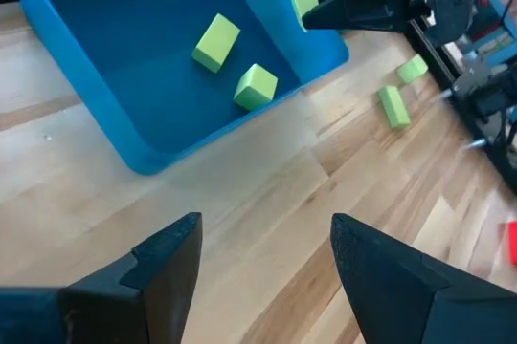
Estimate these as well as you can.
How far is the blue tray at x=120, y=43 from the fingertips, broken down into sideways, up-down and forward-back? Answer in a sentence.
Relative to the gripper's fingertips, the blue tray at x=120, y=43 is positioned 0.121 m left, 0.072 m up and 0.199 m forward.
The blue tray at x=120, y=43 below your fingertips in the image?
No.
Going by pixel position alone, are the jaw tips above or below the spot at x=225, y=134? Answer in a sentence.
In the image, the jaw tips are below the spot at x=225, y=134.
